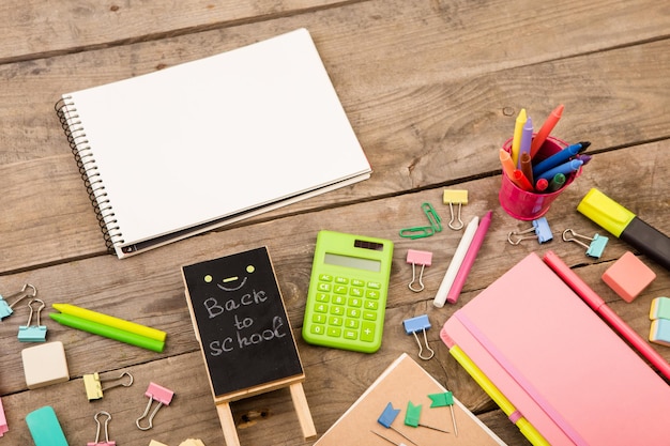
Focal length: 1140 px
Could a parallel gripper set to 13 cm close around the green calculator at 348,291?

yep

So how long's the pink pen holder cup at 527,198?

close to 7 cm

What is the longest dimension of the spiral notebook at 211,142?

Probably 21 cm.

